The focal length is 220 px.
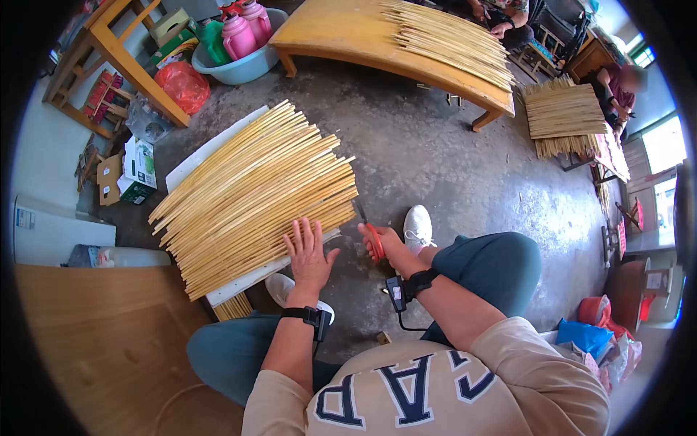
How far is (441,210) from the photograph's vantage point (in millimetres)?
781

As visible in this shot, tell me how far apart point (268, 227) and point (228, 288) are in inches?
7.86

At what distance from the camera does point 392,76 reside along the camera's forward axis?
84.4 centimetres

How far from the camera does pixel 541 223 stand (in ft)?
2.63

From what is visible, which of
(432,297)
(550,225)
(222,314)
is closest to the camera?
(432,297)

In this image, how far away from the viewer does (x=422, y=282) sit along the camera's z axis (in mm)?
377

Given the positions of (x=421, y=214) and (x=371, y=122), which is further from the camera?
(x=371, y=122)

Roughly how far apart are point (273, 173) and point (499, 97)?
0.82m

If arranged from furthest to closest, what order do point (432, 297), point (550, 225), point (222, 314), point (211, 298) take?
point (550, 225), point (222, 314), point (211, 298), point (432, 297)

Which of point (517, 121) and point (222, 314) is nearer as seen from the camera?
point (222, 314)

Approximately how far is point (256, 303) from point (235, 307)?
77mm

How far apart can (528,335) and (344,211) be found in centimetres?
45.1

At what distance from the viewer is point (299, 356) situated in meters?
0.32

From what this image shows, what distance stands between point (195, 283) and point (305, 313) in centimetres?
33.7

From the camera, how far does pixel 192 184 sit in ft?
1.63

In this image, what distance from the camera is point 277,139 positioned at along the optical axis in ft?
1.75

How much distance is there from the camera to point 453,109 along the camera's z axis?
85.9 centimetres

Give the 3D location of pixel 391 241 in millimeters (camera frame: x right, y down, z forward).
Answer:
(83, 53, 443)

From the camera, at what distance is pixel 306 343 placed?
0.35 meters

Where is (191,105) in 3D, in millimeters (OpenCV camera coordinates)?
(-729, -506, 738)

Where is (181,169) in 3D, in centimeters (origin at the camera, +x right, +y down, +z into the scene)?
(-51.1, -13.9, 52.4)

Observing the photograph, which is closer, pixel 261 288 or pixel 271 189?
pixel 271 189

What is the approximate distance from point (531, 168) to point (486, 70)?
564 mm
